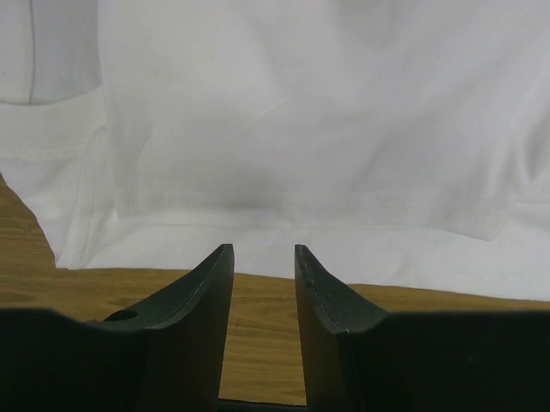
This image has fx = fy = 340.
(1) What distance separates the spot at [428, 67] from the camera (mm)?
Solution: 145 mm
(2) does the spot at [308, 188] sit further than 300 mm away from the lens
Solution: No
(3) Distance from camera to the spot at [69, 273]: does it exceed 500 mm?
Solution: No
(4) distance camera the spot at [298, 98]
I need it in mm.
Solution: 152 mm
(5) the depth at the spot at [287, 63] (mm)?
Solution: 145 mm
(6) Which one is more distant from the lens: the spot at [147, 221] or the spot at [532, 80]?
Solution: The spot at [147, 221]
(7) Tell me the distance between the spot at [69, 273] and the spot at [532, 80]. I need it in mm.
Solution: 272 mm
